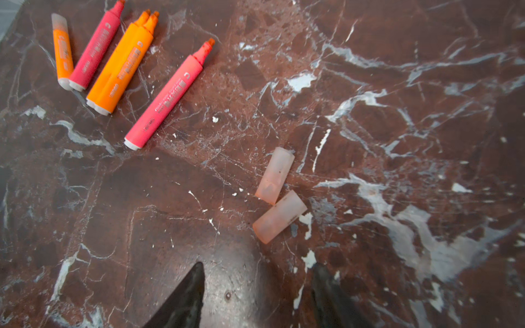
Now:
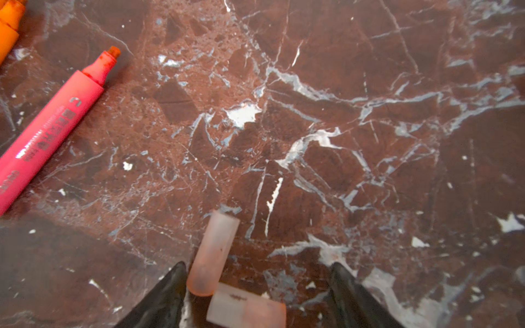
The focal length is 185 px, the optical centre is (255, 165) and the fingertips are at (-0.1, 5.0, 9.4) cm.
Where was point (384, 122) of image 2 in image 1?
[433, 83]
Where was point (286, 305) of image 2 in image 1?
[326, 224]
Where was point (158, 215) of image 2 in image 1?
[234, 152]
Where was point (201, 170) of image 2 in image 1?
[266, 122]
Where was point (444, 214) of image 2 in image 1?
[492, 165]
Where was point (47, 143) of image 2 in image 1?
[170, 103]
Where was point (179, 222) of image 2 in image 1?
[248, 158]
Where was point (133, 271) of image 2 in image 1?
[216, 187]
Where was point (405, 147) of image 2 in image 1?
[455, 104]
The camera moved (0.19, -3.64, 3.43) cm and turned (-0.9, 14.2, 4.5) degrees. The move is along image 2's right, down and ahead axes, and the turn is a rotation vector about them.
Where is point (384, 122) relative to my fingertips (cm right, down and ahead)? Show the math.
In image 1: (433, 83)
Lens distortion: small
Corrected for the turn = (433, 83) rotated by (0.9, -14.2, -4.5) degrees = (356, 84)
Parallax in y = 84 - 122 = -38 px
Pixels from centre = 84 - 165 = -81 px
Depth = (focal length * move down - pixels from centre * move ahead) / parallax = (185 * (-3.64) - (-81) * 3.43) / (-38) = (-673.4 - (-277.83)) / (-38) = -395.57 / (-38) = 10.4 cm
Right of the camera = (x - centre x) * depth / focal length = (384 - 255) * 10.4 / 185 = 7.3 cm
Down from the camera = (y - centre y) * depth / focal length = (122 - 165) * 10.4 / 185 = -2.4 cm
From the fingertips = (right, down, depth) - fingertips = (7.3, -2.4, 10.4) - (-0.1, 5.0, 9.4) = (7.4, -7.4, 1.0) cm
Would closing now pinch that exact spot? no
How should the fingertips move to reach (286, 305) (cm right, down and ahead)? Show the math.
In image 1: (326, 224)
Lens distortion: small
Corrected for the turn = (326, 224) rotated by (0.9, -14.2, -4.5) degrees = (281, 214)
Parallax in y = 214 - 305 = -91 px
Pixels from centre = 214 - 165 = 49 px
Depth = (focal length * move down - pixels from centre * move ahead) / parallax = (185 * (-3.64) - 49 * 3.43) / (-91) = (-673.4 - 168.07) / (-91) = -841.47 / (-91) = 9.2 cm
Right of the camera: about 1.6 cm
Down from the camera: about 6.6 cm
From the fingertips = (right, down, depth) - fingertips = (1.6, 6.6, 9.2) - (-0.1, 5.0, 9.4) = (1.7, 1.6, -0.2) cm
Would closing now pinch that exact spot? maybe
